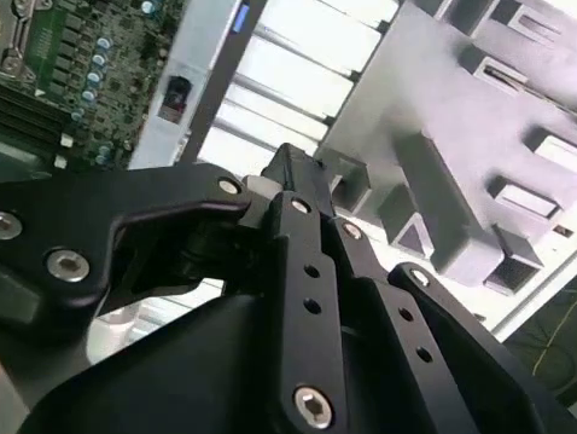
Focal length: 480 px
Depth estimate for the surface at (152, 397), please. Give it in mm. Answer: 64 mm.
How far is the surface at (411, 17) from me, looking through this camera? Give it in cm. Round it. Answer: 32 cm.
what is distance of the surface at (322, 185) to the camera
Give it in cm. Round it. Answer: 15 cm.
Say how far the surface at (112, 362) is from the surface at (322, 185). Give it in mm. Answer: 96 mm.
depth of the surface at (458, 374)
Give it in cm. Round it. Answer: 11 cm.
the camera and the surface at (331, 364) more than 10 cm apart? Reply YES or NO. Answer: NO.
